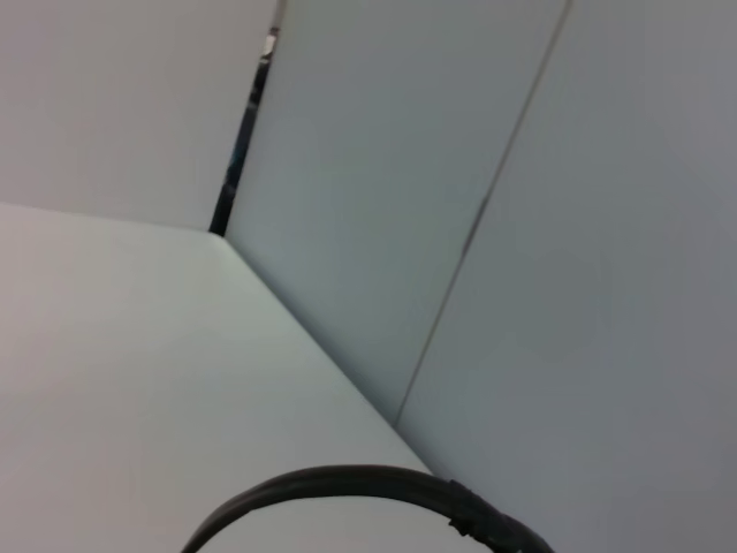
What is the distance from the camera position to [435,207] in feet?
1.863

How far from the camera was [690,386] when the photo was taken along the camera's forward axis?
15.38 inches

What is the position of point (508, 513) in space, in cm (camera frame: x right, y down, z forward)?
(9.2, 16.3, 48.8)

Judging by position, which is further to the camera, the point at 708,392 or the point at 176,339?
the point at 176,339

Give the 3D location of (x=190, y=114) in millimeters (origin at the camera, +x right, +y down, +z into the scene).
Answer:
(-207, -183, 781)

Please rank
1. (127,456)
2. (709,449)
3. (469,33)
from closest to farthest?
1. (709,449)
2. (127,456)
3. (469,33)

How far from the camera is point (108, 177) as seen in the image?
770 millimetres

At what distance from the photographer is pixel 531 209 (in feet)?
1.603

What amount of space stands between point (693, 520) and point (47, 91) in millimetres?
669

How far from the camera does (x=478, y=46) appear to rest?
1.774ft

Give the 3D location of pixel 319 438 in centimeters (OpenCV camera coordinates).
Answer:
(-4.3, 12.1, 52.7)

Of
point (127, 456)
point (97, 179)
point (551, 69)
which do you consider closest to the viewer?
point (127, 456)

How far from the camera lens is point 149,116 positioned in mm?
760

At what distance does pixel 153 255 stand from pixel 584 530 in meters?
0.507

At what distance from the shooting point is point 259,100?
830 mm

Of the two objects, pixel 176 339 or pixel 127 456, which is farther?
pixel 176 339

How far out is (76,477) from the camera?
0.402m

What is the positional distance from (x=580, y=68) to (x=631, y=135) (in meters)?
0.065

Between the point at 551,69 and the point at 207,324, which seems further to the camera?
the point at 207,324

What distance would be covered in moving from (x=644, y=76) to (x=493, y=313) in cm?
18.7

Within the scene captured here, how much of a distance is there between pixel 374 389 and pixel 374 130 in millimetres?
236

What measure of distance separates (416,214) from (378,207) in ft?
0.179

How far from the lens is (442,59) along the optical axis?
57.3cm
